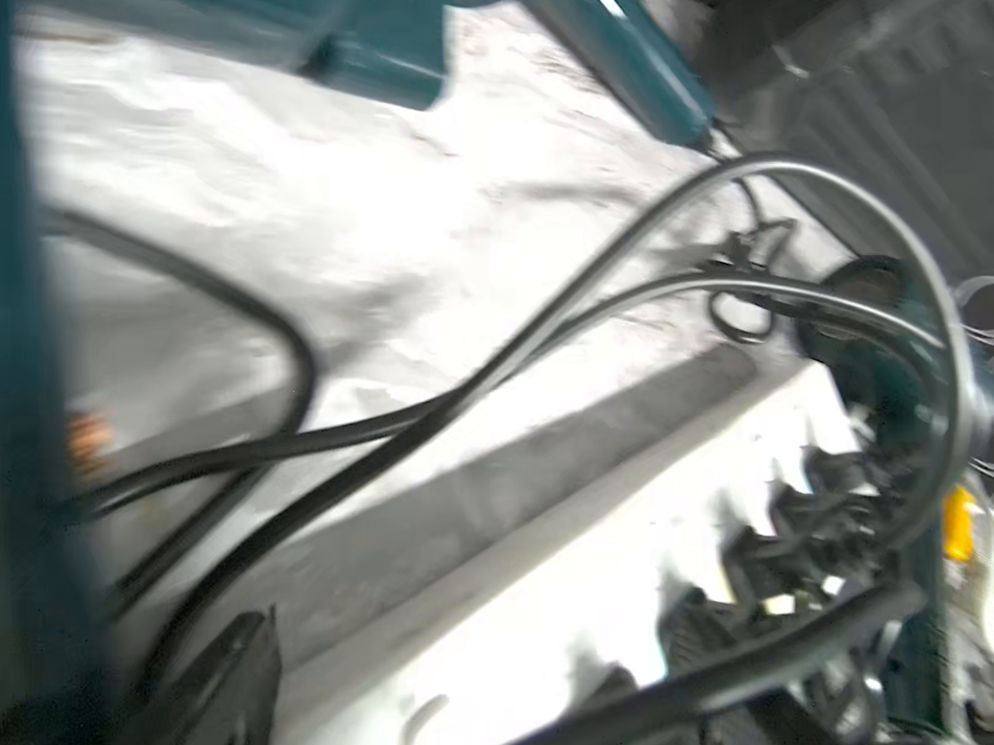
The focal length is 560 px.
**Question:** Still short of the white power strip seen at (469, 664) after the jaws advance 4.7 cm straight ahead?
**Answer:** no

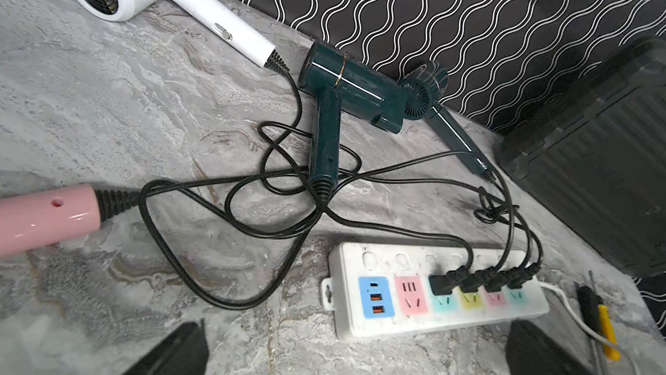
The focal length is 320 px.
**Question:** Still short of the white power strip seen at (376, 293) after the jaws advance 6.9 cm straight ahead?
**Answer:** yes

